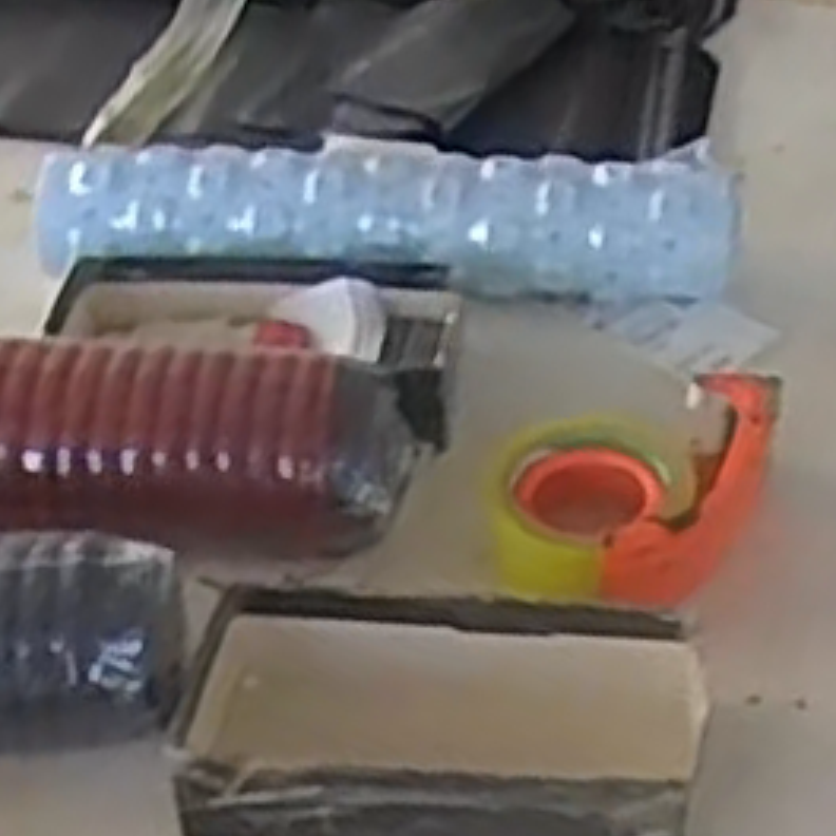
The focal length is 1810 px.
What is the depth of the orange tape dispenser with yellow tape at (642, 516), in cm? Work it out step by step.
Edge pixels: (494, 493), (761, 491)
True size ~ 13.2 cm
Size in pixels = sqrt((761 - 494)**2 + (493 - 491)**2) = 267 px
Depth = focal length * true size / size in pixels = 1810 * 13.2 / 267 = 89.5 cm
